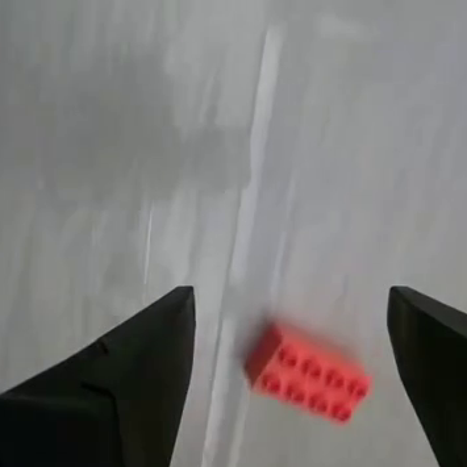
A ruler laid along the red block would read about 7.0cm.
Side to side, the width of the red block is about 4.0cm.
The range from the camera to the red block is 22.5cm.
